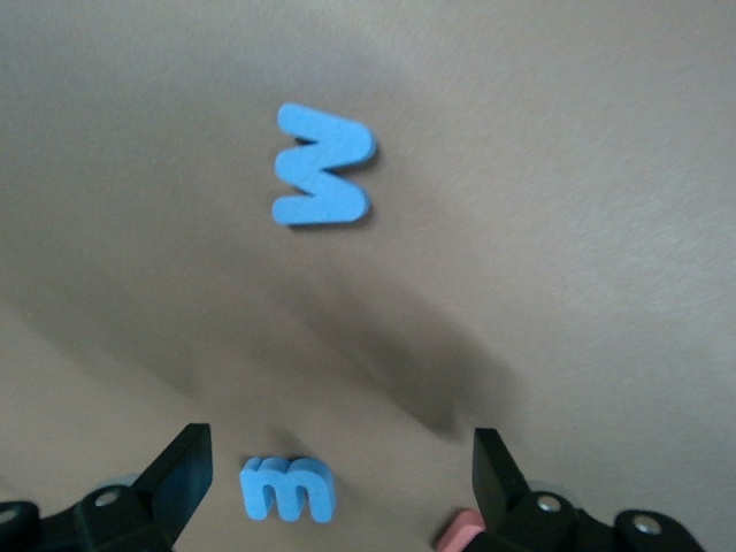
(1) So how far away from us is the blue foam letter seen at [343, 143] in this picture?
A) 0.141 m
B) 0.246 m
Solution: A
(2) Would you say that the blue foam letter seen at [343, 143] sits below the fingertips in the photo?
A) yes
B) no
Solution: B
